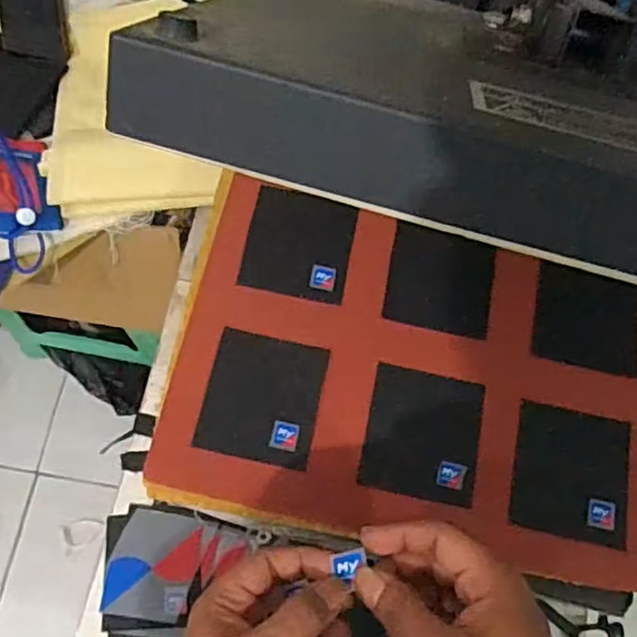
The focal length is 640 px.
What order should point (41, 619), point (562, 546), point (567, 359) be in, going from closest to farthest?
1. point (562, 546)
2. point (567, 359)
3. point (41, 619)

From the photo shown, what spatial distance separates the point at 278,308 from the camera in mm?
531

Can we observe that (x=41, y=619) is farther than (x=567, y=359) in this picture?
Yes

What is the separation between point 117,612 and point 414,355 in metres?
0.357

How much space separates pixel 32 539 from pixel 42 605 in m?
0.116

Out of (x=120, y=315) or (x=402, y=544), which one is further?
(x=120, y=315)

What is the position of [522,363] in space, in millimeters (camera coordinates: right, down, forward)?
(169, 37, 528)

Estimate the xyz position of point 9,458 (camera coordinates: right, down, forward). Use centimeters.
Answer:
(-58.1, 26.3, 120.1)

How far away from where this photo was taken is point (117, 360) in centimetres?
118.9

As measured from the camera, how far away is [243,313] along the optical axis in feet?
1.728

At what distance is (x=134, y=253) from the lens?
713mm

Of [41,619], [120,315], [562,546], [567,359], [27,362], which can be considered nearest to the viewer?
[562,546]

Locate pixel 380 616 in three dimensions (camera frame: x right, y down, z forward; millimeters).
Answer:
(32, 153, 329)

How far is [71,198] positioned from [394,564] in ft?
1.674

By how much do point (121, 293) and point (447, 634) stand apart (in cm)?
55.3

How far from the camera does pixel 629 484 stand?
50.0 centimetres

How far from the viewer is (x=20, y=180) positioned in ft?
2.156

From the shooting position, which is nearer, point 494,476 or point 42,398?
point 494,476

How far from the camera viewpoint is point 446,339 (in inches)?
20.91

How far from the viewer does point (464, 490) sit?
0.488 m

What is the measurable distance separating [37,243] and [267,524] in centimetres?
38.7

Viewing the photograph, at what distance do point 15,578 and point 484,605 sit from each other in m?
1.085

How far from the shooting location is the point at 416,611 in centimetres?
32.1
